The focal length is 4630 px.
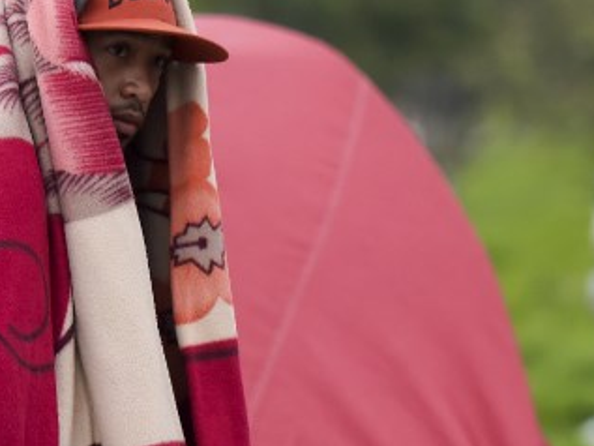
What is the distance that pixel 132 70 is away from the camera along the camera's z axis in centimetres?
571

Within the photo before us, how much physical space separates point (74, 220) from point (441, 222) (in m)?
3.85

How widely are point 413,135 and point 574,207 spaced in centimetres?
3351

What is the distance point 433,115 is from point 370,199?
54630 millimetres

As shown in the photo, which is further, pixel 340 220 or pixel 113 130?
pixel 340 220

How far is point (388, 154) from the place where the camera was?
369 inches

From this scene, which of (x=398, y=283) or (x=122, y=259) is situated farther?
(x=398, y=283)

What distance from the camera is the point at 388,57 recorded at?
48.2m

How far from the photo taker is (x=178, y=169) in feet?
19.5

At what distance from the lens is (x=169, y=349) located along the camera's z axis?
233 inches

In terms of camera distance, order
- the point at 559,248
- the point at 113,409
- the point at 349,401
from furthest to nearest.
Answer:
the point at 559,248
the point at 349,401
the point at 113,409

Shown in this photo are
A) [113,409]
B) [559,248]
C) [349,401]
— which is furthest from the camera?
[559,248]

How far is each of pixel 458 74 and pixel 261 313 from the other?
164 ft

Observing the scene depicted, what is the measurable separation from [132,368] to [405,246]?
11.8ft

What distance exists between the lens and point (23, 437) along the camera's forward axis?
5325 mm

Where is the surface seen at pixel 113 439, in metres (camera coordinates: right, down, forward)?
(-0.22, 0.26, 5.50)

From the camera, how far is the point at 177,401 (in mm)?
5850

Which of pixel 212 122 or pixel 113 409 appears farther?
pixel 212 122

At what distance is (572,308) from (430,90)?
33.4m

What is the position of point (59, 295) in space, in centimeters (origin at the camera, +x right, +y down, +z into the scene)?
(-28, 9, 550)

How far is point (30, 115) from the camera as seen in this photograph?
5.56 metres

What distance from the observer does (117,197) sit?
5541mm

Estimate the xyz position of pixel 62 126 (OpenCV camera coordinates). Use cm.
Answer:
(-28, -11, 550)
